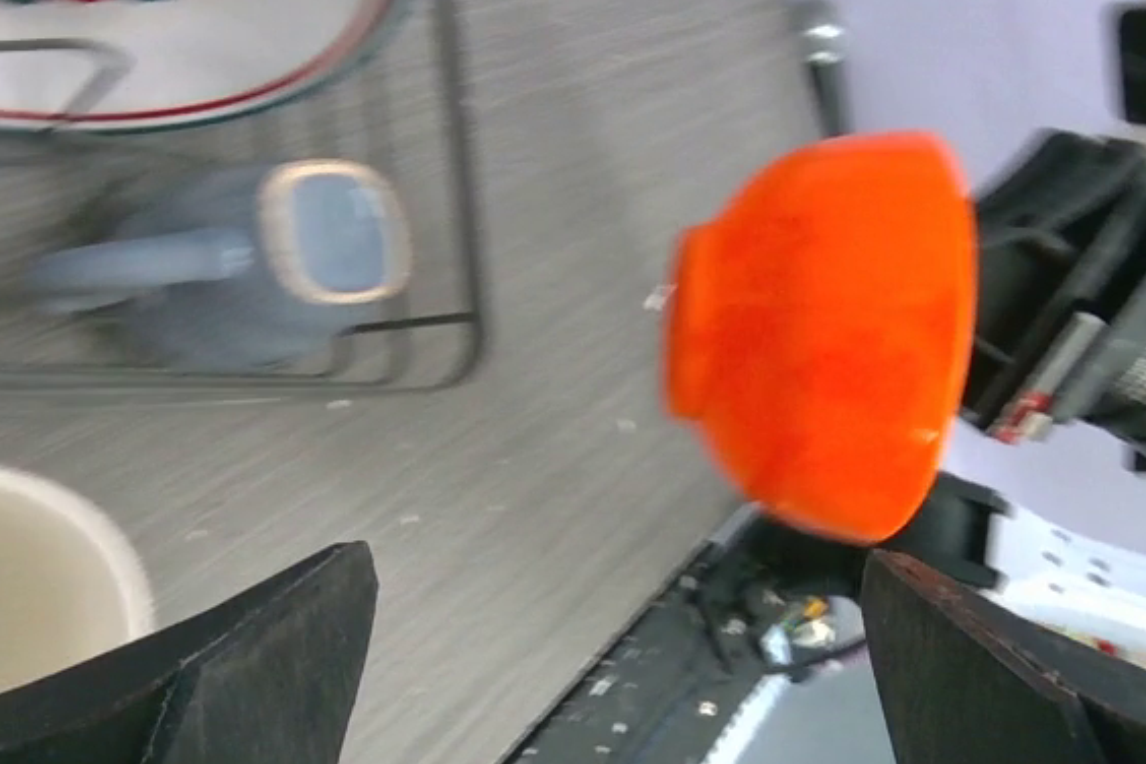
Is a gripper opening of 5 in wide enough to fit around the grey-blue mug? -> Yes.
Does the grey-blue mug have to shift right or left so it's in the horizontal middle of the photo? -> Right.
